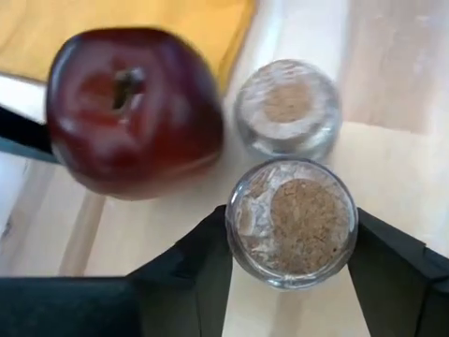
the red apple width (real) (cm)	6.1
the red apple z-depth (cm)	9.7
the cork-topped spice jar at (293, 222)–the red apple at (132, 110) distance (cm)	6.2
